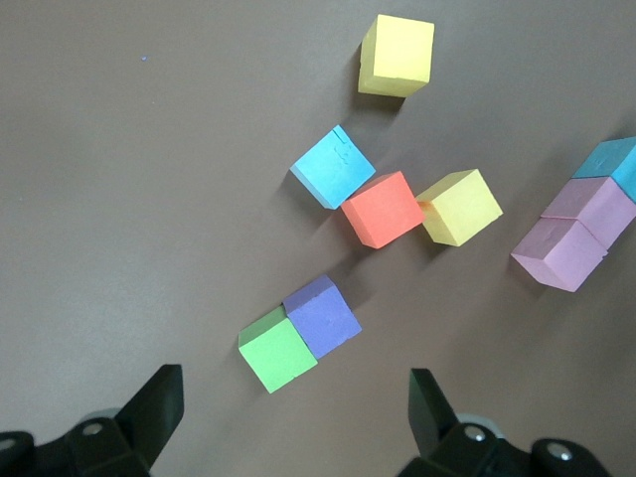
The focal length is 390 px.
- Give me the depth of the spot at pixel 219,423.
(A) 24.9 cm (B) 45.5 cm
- B
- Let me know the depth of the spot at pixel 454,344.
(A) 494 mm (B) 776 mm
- A
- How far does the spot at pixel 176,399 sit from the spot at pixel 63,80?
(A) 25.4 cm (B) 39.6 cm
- B
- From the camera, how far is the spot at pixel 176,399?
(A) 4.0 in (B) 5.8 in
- B
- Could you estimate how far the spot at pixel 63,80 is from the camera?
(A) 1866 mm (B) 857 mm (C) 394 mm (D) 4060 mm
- C
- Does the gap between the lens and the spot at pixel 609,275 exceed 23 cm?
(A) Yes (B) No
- A
